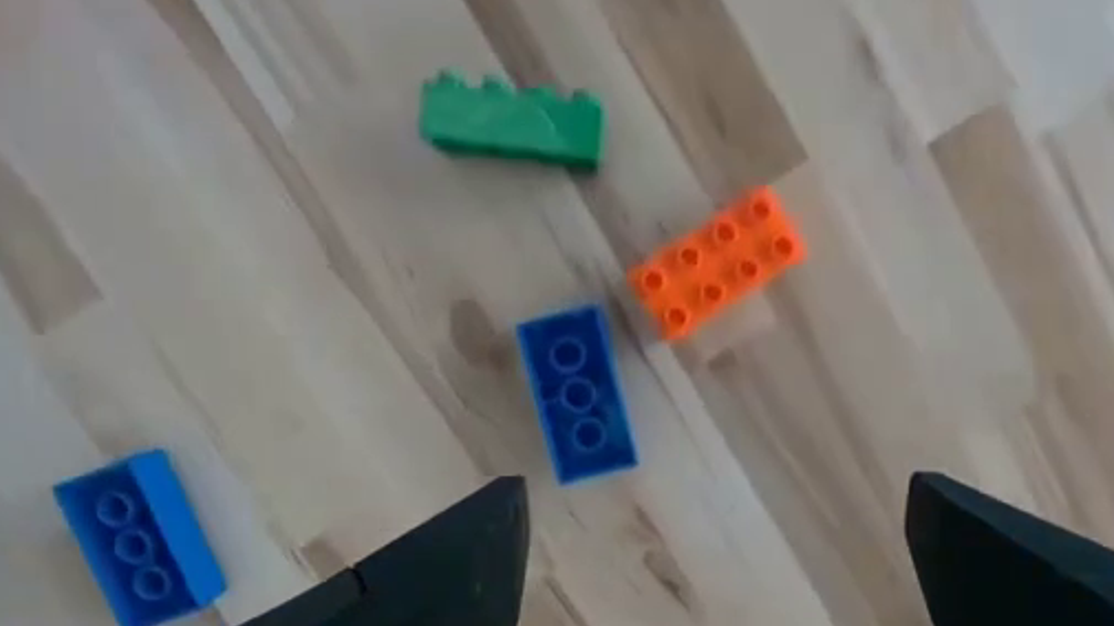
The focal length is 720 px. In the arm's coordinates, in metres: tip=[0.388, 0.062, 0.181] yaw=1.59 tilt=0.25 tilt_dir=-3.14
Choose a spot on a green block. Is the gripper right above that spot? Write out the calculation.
Green block: at (499, 122)
Going straight down, the gripper lands at: (682, 378)
Error right in the image ≈ -0.068 m
Error up in the image ≈ 0.096 m
Image right, in the arm's axes = (cos(yaw), sin(yaw)) = (cos(1.59), sin(1.59)) = (-0.019, 1.000)
Image up, in the arm's axes = (-sin(yaw), cos(yaw)) = (-1.000, -0.019)
Move = error right × image right + error up × image up = -0.068 × (-0.019, 1.000) + 0.096 × (-1.000, -0.019) = (-0.095, -0.070) m
Target = tip + move = (0.388, 0.062) + (-0.095, -0.070) = (0.293, -0.008) m
Length of the move = √((-0.095)² + (-0.070)²) = 0.118 m
Lined up (within 0.02 m)? 0.118 ≥ 0.02, so no
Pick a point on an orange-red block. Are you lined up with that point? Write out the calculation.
Orange-red block: at (744, 247)
Going straight down, the gripper lands at: (682, 378)
Error right in the image ≈ 0.023 m
Error up in the image ≈ 0.053 m
Image right, in the arm's axes = (cos(yaw), sin(yaw)) = (cos(1.59), sin(1.59)) = (-0.019, 1.000)
Image up, in the arm's axes = (-sin(yaw), cos(yaw)) = (-1.000, -0.019)
Move = error right × image right + error up × image up = 0.023 × (-0.019, 1.000) + 0.053 × (-1.000, -0.019) = (-0.053, 0.022) m
Target = tip + move = (0.388, 0.062) + (-0.053, 0.022) = (0.335, 0.084) m
Length of the move = √((-0.053)² + 0.022²) = 0.057 m
Lined up (within 0.02 m)? 0.057 ≥ 0.02, so no
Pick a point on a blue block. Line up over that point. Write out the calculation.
Blue block: at (131, 521)
Going straight down, the gripper lands at: (682, 378)
Error right in the image ≈ -0.211 m
Error up in the image ≈ -0.051 m
Image right, in the arm's axes = (cos(yaw), sin(yaw)) = (cos(1.59), sin(1.59)) = (-0.019, 1.000)
Image up, in the arm's axes = (-sin(yaw), cos(yaw)) = (-1.000, -0.019)
Move = error right × image right + error up × image up = -0.211 × (-0.019, 1.000) + (-0.051) × (-1.000, -0.019) = (0.055, -0.210) m
Target = tip + move = (0.388, 0.062) + (0.055, -0.210) = (0.443, -0.148) m
Length of the move = √(0.055² + (-0.210)²) = 0.217 m
Lined up to begin with (within 0.02 m)? 0.217 ≥ 0.02, so no
